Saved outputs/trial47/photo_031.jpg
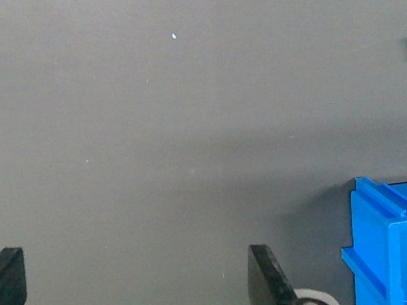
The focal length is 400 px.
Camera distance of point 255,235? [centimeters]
~65.3 centimetres
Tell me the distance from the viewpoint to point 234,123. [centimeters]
~60.2 centimetres
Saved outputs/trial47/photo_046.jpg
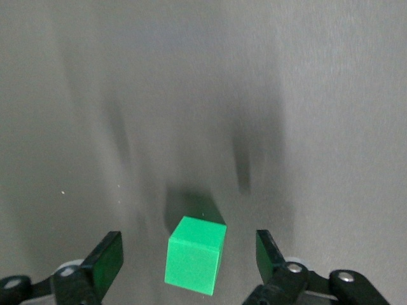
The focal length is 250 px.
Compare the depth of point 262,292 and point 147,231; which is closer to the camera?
point 262,292
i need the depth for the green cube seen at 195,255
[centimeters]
~15.8 centimetres
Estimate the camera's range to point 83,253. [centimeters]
~22.1 centimetres
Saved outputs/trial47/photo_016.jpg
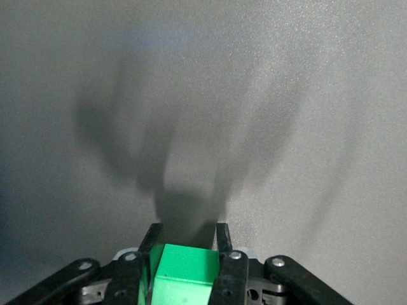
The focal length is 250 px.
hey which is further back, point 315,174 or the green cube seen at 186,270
point 315,174
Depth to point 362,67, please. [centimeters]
~14.6 centimetres
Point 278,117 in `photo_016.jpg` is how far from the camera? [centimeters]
~15.5 centimetres
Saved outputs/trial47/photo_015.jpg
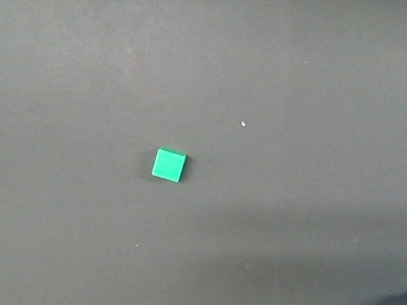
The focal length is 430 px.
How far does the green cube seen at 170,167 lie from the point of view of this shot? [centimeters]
~57.5 centimetres
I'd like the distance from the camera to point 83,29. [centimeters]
~57.2 centimetres
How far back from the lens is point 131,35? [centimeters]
~57.3 centimetres
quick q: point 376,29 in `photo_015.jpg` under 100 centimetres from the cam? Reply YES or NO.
YES
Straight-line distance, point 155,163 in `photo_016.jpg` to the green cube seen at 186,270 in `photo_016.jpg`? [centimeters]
~7.0 centimetres
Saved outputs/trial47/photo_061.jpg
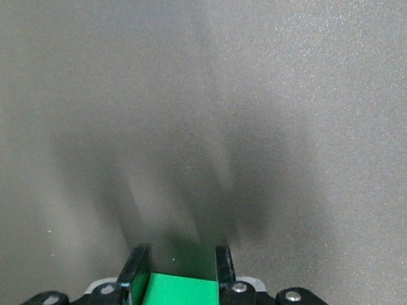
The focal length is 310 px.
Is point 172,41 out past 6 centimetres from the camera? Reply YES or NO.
YES
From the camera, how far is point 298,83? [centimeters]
~14.0 centimetres
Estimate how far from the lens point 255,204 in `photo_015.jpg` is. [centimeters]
~59.3 centimetres
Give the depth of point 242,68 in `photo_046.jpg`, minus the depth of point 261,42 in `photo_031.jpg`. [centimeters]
-41.0 centimetres
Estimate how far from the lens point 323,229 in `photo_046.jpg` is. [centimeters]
~17.4 centimetres
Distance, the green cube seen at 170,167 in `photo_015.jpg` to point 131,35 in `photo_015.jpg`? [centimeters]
~17.9 centimetres
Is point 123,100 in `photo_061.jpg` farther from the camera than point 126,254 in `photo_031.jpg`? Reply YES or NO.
NO
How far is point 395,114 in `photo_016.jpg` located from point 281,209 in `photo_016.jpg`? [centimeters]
~9.3 centimetres
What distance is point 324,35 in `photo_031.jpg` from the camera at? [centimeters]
~57.9 centimetres
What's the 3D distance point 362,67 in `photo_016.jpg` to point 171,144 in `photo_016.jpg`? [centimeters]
~12.6 centimetres
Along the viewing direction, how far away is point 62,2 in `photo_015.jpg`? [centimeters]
~56.9 centimetres
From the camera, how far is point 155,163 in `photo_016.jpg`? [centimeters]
~16.6 centimetres
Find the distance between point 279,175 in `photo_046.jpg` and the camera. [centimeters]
~17.3 centimetres
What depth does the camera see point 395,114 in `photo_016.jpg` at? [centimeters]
~15.1 centimetres
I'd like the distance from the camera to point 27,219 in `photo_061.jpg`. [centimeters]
~17.2 centimetres
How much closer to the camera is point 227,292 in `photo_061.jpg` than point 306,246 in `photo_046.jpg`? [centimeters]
6.5 centimetres
